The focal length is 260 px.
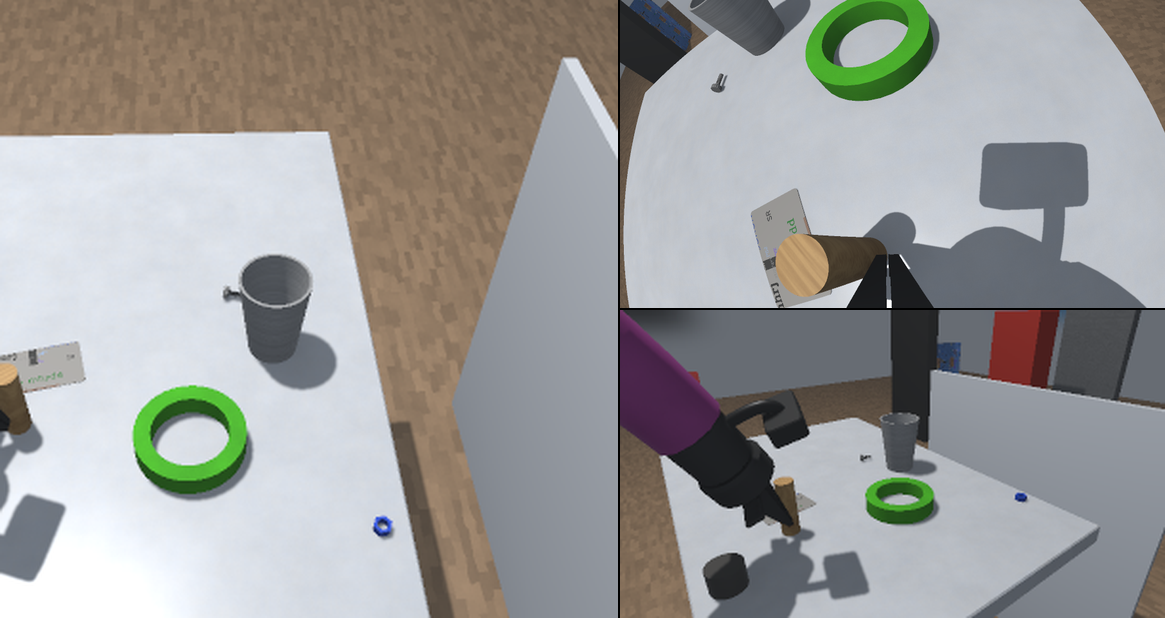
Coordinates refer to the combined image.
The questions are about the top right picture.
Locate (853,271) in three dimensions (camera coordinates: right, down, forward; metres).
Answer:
(-0.018, 0.054, 0.112)

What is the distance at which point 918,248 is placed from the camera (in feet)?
0.525

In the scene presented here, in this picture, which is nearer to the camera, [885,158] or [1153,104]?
[885,158]

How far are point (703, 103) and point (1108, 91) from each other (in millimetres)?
431

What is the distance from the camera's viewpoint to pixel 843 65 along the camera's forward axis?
0.733 feet

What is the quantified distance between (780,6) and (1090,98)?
363 mm

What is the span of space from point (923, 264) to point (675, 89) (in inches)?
17.34

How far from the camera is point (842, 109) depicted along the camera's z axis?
20.8 centimetres

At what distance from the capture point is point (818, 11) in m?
0.262

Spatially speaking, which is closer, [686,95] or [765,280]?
[765,280]

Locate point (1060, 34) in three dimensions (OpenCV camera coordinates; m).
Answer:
(0.145, -0.103, 0.179)

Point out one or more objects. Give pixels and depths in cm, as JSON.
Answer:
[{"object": "bolt", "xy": [718, 86], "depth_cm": 25.8}, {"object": "cylinder", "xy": [824, 262], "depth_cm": 9.1}, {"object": "cup", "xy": [742, 21], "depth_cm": 21.1}, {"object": "card", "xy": [771, 233], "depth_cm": 18.9}]

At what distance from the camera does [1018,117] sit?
0.169m

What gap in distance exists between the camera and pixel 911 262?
15.8cm

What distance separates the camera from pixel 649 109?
33.8 cm

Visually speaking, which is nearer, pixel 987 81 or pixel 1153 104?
pixel 987 81

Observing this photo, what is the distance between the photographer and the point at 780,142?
215 mm

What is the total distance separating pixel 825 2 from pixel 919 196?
24.5cm
